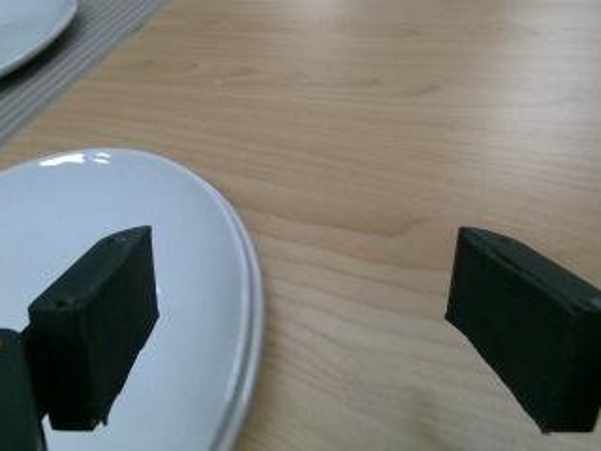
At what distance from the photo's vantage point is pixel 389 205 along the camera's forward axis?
189 mm

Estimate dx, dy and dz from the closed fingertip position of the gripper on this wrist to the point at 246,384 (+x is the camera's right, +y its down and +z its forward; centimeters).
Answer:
(-1.8, 4.6, 2.1)

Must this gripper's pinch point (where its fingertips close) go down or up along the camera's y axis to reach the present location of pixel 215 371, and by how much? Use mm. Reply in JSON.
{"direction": "down", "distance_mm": 42}

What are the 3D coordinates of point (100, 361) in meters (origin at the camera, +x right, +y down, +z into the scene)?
(-0.034, 0.023, 0.067)

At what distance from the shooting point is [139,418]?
138 mm

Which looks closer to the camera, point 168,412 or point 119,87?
point 168,412

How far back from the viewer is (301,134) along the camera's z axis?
0.228 m

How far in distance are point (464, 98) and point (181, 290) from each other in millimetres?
178

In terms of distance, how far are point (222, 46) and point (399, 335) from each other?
0.831 ft

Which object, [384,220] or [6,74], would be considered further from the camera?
[6,74]

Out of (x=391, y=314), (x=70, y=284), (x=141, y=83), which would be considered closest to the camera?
(x=70, y=284)

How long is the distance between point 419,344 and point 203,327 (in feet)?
0.252

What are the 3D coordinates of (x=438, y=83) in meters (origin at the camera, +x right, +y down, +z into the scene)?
(0.078, -0.081, 0.238)

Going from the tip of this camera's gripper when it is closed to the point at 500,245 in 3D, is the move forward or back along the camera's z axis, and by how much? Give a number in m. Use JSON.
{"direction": "back", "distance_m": 0.028}

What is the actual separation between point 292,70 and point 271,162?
8.7 centimetres

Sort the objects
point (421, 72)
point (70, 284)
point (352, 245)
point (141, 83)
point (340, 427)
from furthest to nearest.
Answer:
1. point (141, 83)
2. point (421, 72)
3. point (352, 245)
4. point (340, 427)
5. point (70, 284)

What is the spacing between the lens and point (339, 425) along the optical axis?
0.444ft

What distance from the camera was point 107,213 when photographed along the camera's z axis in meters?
0.192

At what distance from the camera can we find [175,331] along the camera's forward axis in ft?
0.492

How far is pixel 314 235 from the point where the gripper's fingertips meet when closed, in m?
0.072

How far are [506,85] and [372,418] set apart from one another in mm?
189

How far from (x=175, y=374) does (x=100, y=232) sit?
0.085m

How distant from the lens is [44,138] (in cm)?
26.6

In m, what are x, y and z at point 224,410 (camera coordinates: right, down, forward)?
(-0.024, 0.058, 0.127)

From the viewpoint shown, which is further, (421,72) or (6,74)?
(6,74)

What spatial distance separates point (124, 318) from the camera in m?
0.076

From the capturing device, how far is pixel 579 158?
0.623ft
